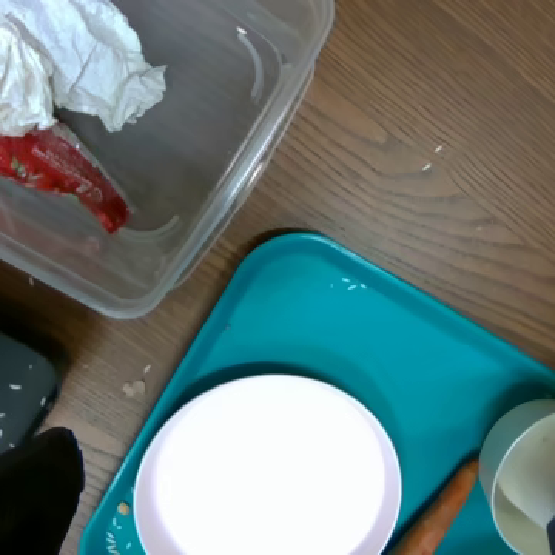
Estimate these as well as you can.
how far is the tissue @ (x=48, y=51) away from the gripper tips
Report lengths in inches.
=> 10.9 inches.
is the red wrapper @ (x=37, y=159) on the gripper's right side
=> Nope.
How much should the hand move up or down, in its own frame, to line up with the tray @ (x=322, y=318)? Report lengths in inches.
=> Down by 4.3 inches.
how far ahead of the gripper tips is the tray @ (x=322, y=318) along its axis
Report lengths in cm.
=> 23.7 centimeters.
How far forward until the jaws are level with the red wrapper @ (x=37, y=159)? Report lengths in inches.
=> 8.3 inches.
